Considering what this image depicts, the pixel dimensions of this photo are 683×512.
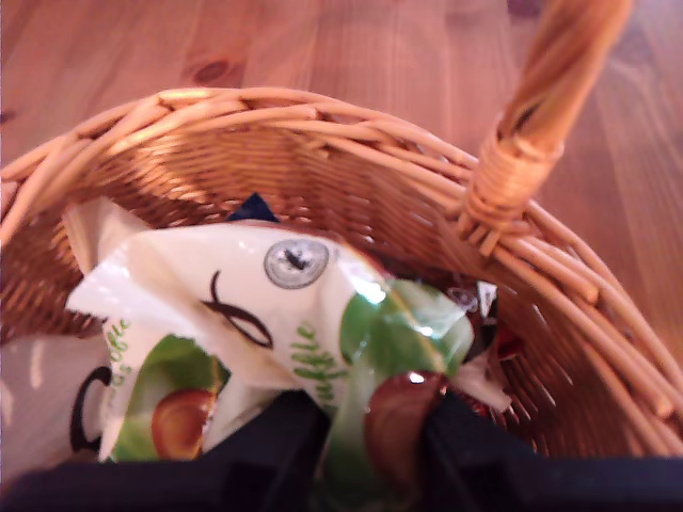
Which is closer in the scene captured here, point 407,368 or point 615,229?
point 407,368

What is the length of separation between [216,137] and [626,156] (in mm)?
232

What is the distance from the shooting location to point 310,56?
329mm

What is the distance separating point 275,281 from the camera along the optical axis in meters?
0.099

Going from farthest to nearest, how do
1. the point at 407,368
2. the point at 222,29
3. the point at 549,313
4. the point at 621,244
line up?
the point at 222,29
the point at 621,244
the point at 549,313
the point at 407,368

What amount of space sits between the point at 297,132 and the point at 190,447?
10.0 cm

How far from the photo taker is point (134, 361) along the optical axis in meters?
0.112

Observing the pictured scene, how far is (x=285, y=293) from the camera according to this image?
98 mm

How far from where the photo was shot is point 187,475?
0.184 ft

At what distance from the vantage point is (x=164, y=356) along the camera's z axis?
0.111 metres

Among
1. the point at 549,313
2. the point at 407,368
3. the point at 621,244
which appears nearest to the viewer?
the point at 407,368

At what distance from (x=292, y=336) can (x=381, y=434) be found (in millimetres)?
25

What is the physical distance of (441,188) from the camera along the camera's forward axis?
0.143 metres

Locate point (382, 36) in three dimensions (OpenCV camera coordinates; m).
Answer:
(0.023, -0.155, 0.334)

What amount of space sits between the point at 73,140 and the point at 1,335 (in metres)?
0.064

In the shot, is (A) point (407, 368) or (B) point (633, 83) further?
(B) point (633, 83)

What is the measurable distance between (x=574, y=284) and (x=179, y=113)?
0.129 metres

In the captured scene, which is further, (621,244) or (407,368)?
(621,244)

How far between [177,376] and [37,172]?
83 millimetres

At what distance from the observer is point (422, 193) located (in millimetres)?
147

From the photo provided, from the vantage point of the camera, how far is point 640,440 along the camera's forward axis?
112mm

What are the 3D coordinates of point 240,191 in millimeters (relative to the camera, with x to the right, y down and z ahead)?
(-42, -27, 187)

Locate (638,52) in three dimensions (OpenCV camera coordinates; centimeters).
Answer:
(18.7, -13.5, 31.2)
